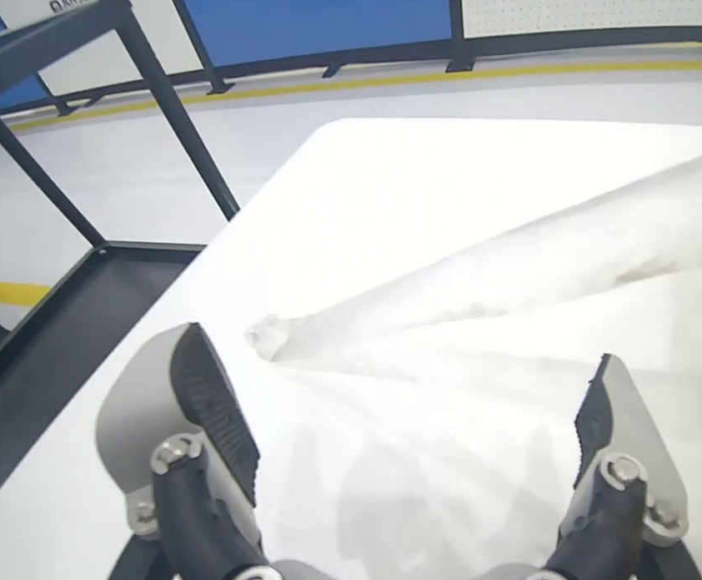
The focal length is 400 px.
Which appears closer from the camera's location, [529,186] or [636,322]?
[636,322]

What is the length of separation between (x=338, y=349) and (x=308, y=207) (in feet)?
0.509

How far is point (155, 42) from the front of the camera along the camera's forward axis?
2.518 metres

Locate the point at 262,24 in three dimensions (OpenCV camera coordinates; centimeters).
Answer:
(-47.1, -140.6, 229.1)

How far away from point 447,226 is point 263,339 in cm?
14.7

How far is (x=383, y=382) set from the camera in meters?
0.209

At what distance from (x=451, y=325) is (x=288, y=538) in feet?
0.447

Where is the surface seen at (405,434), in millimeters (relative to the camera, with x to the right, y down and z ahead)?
(26, 70, 186)

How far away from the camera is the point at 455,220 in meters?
0.286

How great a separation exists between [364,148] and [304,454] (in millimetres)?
294

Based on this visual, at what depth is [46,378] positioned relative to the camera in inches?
24.07

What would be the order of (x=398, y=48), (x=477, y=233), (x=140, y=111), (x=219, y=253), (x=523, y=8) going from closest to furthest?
(x=477, y=233), (x=219, y=253), (x=523, y=8), (x=398, y=48), (x=140, y=111)

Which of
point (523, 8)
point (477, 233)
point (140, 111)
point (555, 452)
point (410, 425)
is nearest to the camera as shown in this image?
point (555, 452)

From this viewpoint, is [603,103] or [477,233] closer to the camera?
[477,233]

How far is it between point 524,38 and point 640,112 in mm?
744

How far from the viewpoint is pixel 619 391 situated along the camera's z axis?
0.294 feet

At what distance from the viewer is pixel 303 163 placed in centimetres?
39.9

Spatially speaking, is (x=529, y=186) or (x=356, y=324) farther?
(x=529, y=186)

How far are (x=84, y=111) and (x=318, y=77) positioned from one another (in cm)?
172.1

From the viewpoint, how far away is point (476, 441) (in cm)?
17.3

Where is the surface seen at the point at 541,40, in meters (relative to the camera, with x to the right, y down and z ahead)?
(0.893, -1.186, 1.881)

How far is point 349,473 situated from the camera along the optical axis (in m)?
0.179

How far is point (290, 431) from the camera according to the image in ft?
0.668
